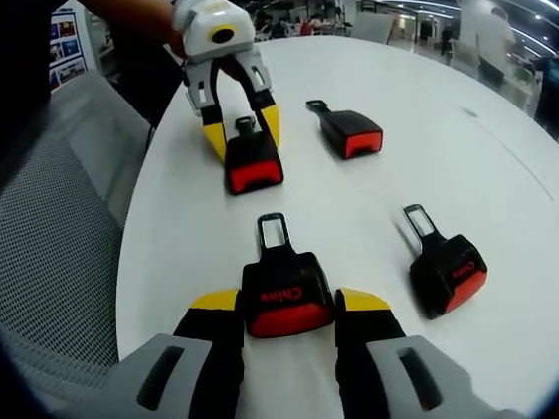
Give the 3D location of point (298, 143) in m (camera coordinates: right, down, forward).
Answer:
(0.024, -0.080, 0.247)

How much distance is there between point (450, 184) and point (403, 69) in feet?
1.950

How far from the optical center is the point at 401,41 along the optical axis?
3.277 meters

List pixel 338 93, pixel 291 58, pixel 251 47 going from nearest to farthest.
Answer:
pixel 251 47 → pixel 338 93 → pixel 291 58

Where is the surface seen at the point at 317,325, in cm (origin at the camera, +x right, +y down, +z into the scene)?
(2.0, 6.4, 10.1)

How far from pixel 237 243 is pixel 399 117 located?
30.3cm

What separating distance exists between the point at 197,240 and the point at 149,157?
20.8 cm

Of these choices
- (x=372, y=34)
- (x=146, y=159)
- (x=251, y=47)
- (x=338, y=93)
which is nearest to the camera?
(x=251, y=47)

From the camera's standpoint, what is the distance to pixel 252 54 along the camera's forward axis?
0.194 m

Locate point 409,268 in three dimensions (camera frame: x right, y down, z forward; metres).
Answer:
(0.097, 0.045, 0.132)

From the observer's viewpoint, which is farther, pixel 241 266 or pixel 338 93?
pixel 338 93

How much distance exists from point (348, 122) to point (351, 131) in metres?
0.023

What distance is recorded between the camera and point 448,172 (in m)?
0.187

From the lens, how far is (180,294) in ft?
0.463

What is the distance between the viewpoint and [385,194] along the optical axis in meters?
0.180

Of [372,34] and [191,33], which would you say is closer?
[191,33]

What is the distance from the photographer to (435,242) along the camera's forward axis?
128 millimetres

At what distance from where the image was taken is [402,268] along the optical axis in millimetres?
133

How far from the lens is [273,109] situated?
0.223 metres

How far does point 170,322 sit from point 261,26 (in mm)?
5975

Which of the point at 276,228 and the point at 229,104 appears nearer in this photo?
the point at 276,228

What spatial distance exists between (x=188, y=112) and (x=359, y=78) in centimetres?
41.3

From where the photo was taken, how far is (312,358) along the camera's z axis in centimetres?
10.5
